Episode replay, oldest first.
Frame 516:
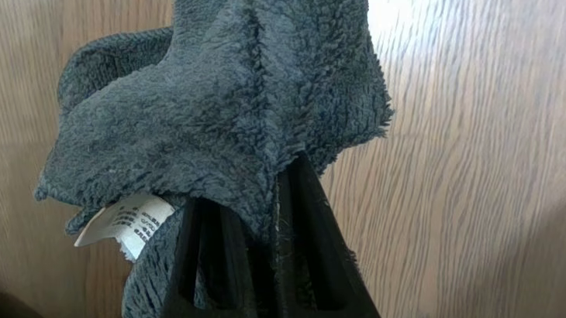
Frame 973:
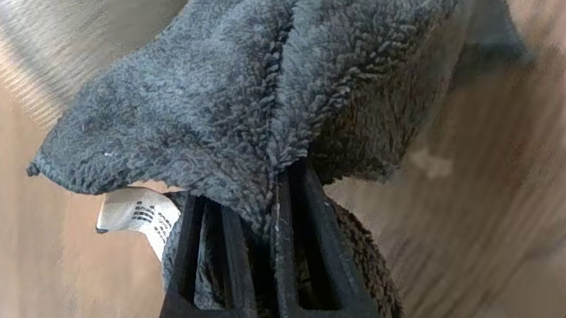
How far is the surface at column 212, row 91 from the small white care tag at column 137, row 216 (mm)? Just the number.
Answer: 43
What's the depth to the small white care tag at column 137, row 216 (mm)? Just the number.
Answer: 125
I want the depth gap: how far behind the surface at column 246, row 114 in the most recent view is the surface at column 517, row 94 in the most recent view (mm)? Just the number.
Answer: 110
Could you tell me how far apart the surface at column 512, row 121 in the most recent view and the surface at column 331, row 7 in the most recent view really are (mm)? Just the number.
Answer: 137
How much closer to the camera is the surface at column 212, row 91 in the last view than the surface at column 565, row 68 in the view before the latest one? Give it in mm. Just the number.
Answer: 455
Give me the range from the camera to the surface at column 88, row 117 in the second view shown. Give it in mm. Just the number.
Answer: 110
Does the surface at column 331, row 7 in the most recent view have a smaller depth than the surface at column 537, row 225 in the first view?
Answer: yep
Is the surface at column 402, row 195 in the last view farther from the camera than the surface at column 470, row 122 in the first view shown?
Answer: nope
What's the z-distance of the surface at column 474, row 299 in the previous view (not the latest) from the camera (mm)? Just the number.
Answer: 610
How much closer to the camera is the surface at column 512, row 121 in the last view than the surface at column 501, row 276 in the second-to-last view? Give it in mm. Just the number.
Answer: 391
